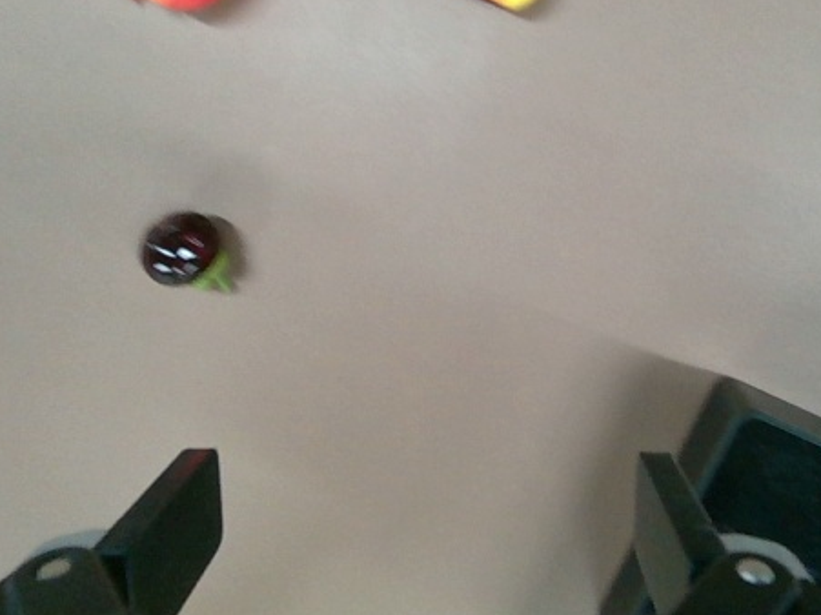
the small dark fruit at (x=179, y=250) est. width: 6.3cm
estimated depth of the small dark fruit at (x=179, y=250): 53.0cm
